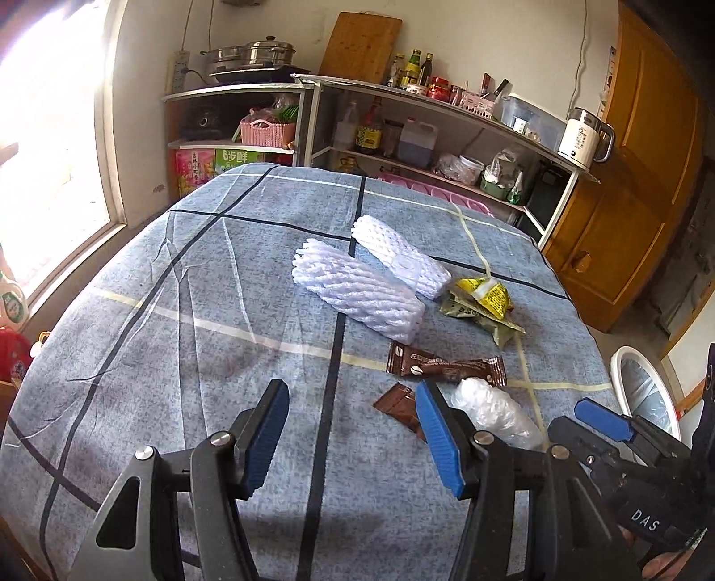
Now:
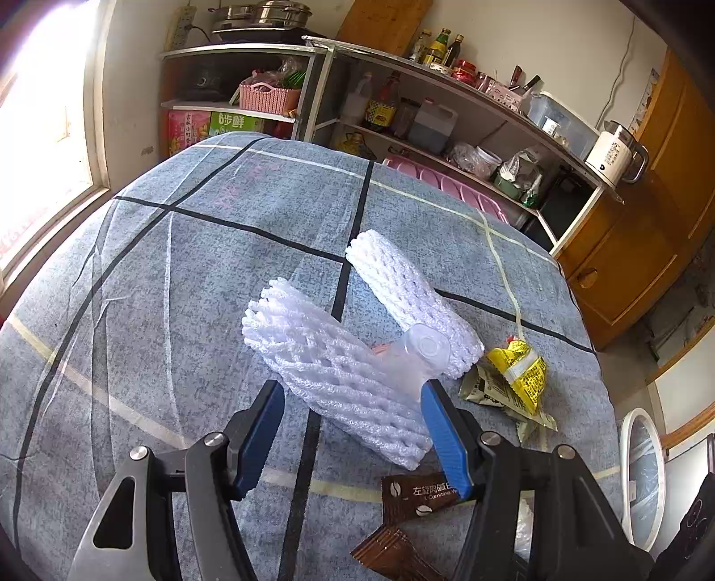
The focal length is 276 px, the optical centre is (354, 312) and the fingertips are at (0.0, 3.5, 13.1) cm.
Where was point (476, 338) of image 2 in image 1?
[445, 270]
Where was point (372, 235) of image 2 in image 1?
[367, 217]
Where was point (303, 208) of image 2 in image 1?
[317, 211]
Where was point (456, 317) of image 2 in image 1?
[429, 258]
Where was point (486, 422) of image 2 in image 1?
[466, 331]
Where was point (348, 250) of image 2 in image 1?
[352, 229]
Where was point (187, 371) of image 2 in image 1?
[254, 299]
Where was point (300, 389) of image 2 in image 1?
[333, 298]
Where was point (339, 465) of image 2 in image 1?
[359, 345]
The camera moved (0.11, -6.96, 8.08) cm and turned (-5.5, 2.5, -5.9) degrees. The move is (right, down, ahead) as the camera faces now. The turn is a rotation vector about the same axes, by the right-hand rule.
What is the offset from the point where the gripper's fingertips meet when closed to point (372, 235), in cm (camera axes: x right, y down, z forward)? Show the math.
Same point in image 1: (367, 217)
Lens distortion: too large to triangulate
Estimated depth: about 18.3 cm
Right of the camera: about 1.2 cm
Down from the camera: about -5.3 cm
From the fingertips = (right, down, depth) - fingertips = (1.2, -5.3, 18.3) - (0.0, 3.5, 13.1) = (1.2, -8.8, 5.2) cm
Would closing now pinch that exact spot? no
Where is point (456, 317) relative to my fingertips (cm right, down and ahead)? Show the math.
Same point in image 1: (429, 258)
Lens distortion: small
Without the rotation = (429, 258) rotated by (5.5, -2.5, 5.9) degrees = (424, 238)
Parallax in y = 238 - 317 = -79 px
Pixels from centre = 238 - 312 = -74 px
Depth = (focal length * move down - pixels from centre * move ahead) / parallax = (276 * (-6.96) - (-74) * 8.08) / (-79) = (-1920.96 - (-597.92)) / (-79) = -1323.04 / (-79) = 16.7 cm
Right of the camera: about 6.5 cm
Down from the camera: about 0.3 cm
From the fingertips = (right, down, depth) - fingertips = (6.5, 0.3, 16.7) - (0.0, 3.5, 13.1) = (6.5, -3.2, 3.6) cm
Would closing now pinch that exact spot? no
